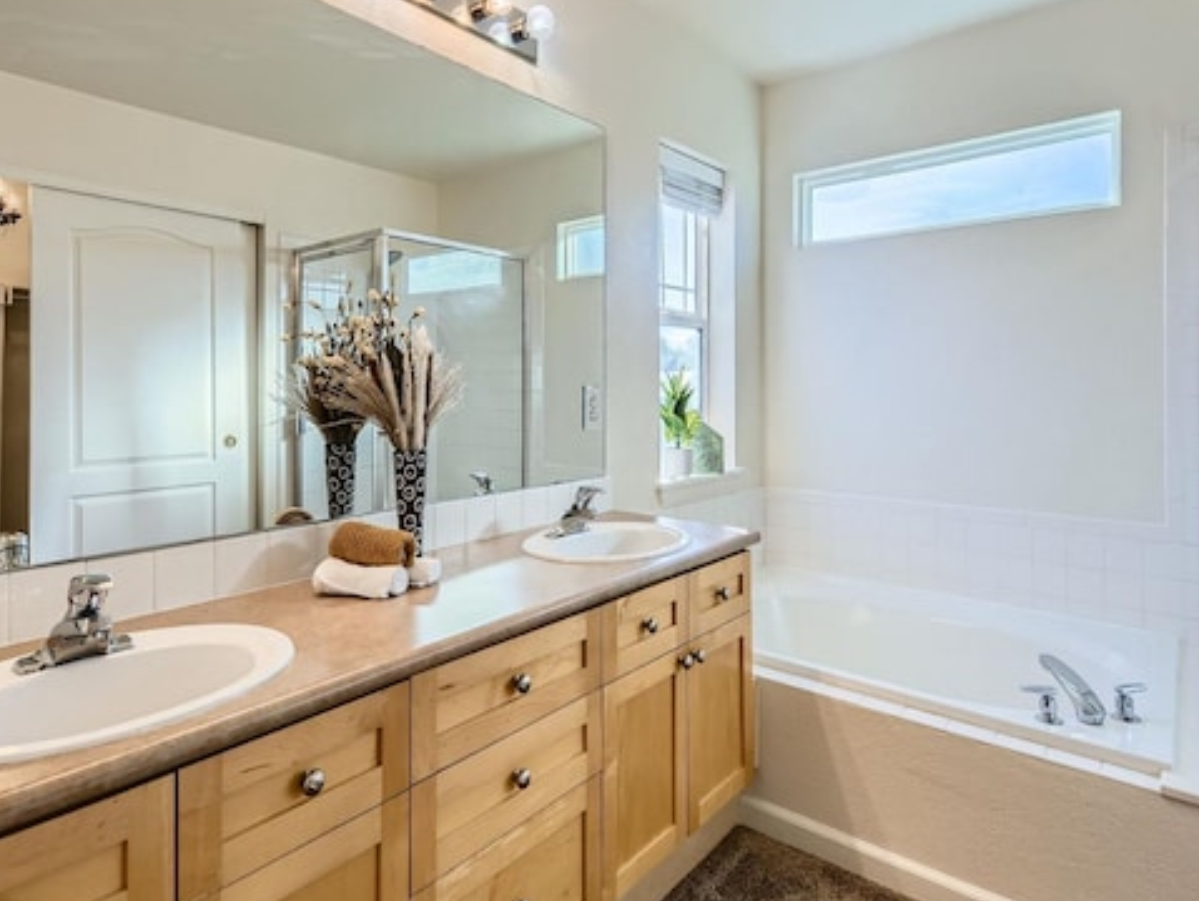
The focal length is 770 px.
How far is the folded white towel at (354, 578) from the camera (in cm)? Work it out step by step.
Opposite edges: (312, 574), (408, 586)
True span ≈ 18.5 cm
Span in the image = √((408 - 312)² + (586 - 574)²) = 97 px
Distance = focal length · true span / span in the image = 770 · 18.5 / 97 = 146.9 cm
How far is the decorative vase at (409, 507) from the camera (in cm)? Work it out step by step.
Opposite edges: (417, 449), (417, 555)
True span ≈ 23.8 cm
Span in the image = 555 - 449 = 106 px
Distance = focal length · true span / span in the image = 770 · 23.8 / 106 = 172.9 cm
